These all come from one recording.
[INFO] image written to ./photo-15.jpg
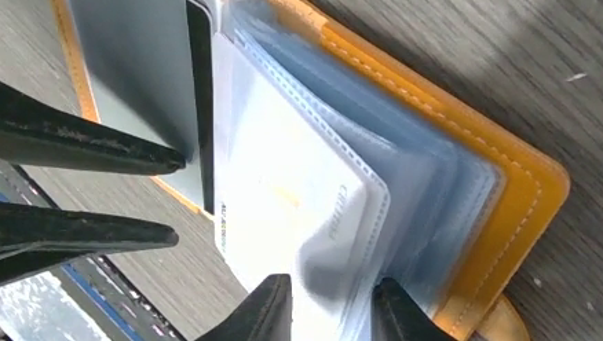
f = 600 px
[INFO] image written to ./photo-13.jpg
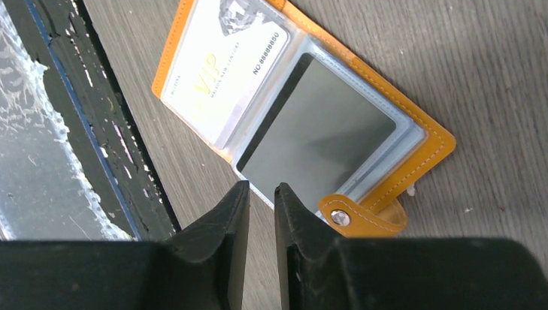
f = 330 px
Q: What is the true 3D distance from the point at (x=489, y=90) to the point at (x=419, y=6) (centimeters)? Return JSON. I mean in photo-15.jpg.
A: {"estimate_cm": 2.0}
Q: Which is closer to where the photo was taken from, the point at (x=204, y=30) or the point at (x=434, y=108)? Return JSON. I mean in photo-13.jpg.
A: {"estimate": "point at (x=434, y=108)"}
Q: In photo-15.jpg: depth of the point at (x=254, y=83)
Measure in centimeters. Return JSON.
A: {"estimate_cm": 13.1}
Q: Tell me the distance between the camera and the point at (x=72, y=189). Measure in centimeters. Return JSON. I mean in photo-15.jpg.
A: {"estimate_cm": 30.4}
